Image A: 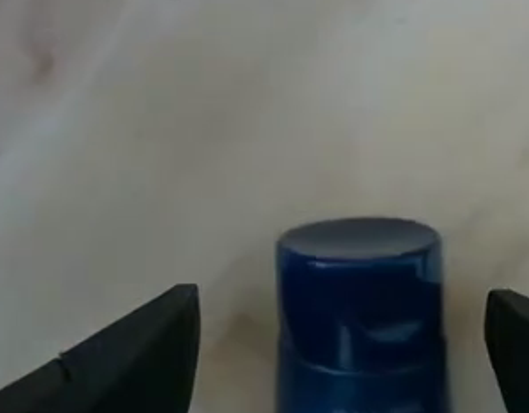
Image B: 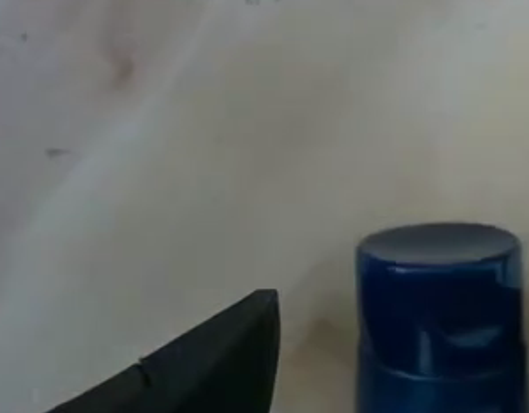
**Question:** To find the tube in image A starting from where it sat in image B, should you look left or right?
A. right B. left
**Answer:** B

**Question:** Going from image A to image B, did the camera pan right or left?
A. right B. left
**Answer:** B

